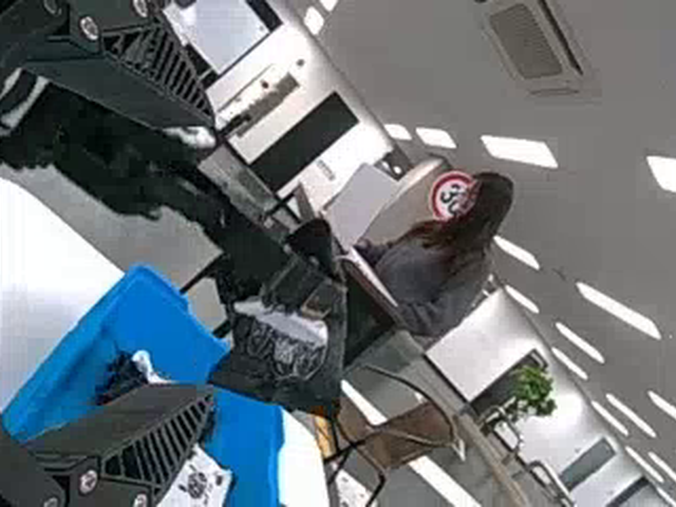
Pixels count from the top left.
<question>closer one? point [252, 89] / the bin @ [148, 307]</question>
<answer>bin @ [148, 307]</answer>
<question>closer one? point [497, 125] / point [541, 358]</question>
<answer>point [497, 125]</answer>
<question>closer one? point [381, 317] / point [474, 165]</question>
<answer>point [381, 317]</answer>
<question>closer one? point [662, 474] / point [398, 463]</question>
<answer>point [398, 463]</answer>
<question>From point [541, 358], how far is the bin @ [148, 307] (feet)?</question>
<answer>25.1</answer>
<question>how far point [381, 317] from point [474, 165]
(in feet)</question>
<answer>14.6</answer>
